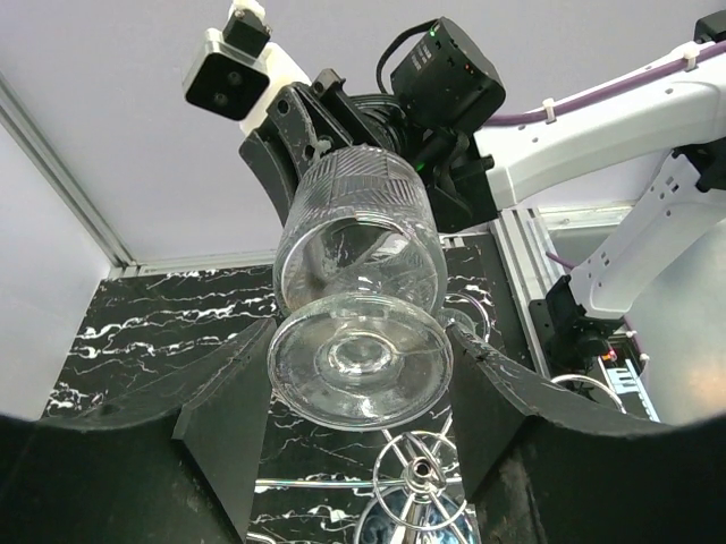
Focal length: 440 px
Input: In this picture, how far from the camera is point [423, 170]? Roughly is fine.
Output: 0.34 metres
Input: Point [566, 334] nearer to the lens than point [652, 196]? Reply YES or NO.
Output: NO
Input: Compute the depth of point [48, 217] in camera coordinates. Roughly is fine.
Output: 0.71 metres
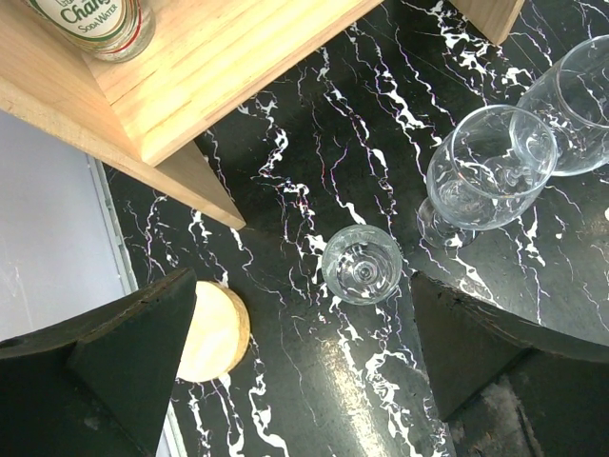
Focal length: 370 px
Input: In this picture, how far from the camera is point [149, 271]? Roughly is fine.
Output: 0.48 metres
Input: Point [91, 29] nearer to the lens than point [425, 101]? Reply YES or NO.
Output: YES
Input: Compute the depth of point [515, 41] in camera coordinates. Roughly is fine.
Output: 0.44 metres
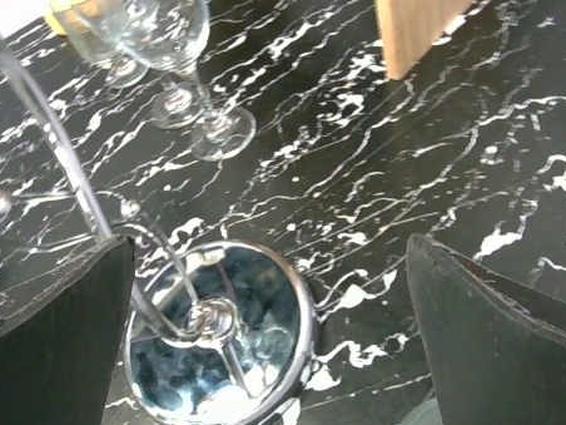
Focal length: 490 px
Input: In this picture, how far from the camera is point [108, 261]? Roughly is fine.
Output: 0.12 metres
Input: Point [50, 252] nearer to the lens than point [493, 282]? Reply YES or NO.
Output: NO
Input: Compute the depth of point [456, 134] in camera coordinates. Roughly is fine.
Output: 0.41 metres
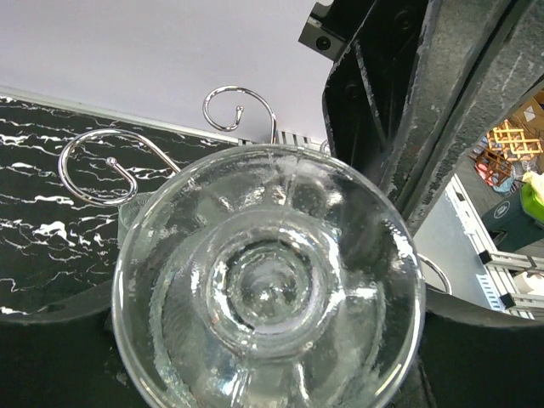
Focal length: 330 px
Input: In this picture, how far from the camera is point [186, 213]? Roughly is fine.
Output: 0.07 metres
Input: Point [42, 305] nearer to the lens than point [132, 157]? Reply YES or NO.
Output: YES
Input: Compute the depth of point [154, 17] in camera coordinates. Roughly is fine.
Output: 0.58 metres
